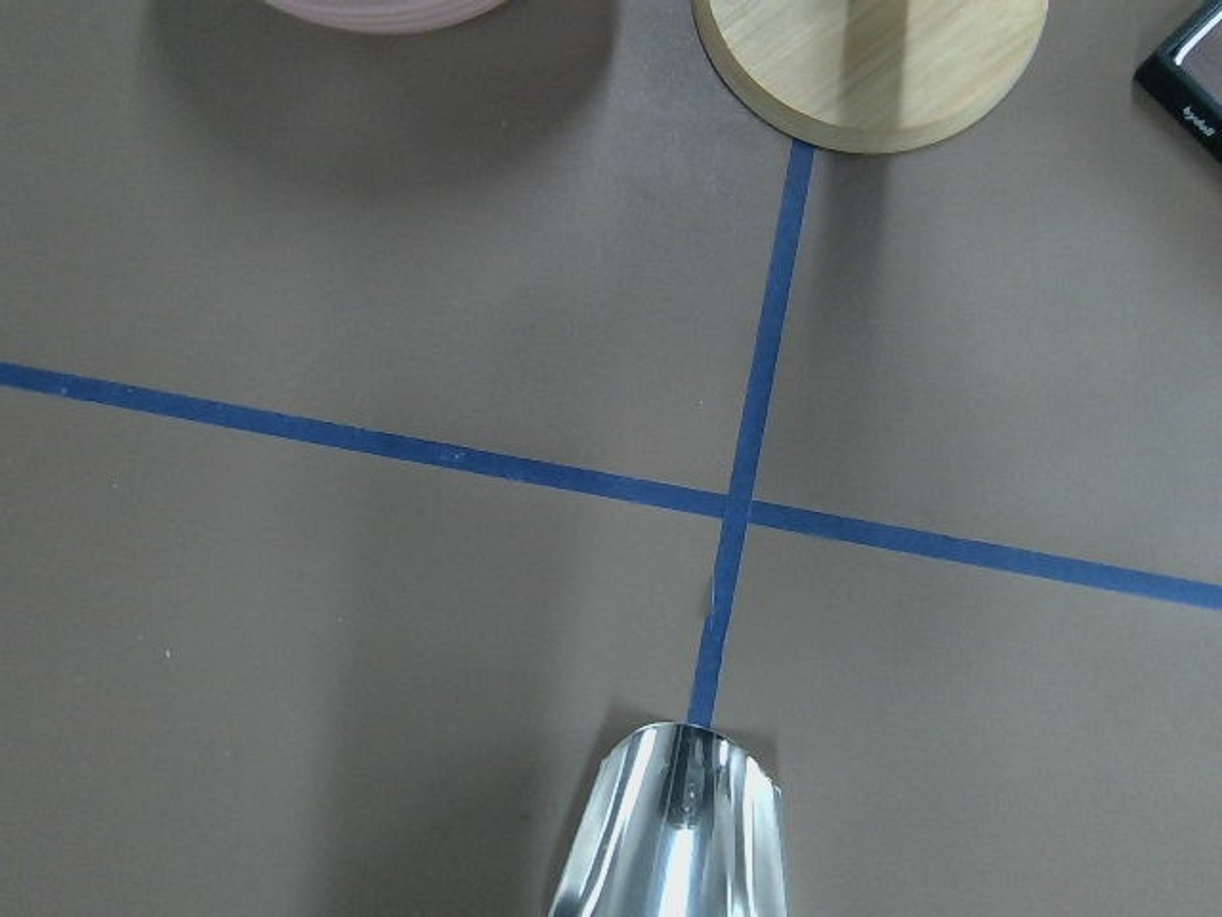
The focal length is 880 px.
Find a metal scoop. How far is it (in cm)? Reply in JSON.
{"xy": [676, 839], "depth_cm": 33.7}
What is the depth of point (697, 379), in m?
0.371
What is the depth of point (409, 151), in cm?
38.0
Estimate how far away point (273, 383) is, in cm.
37.3
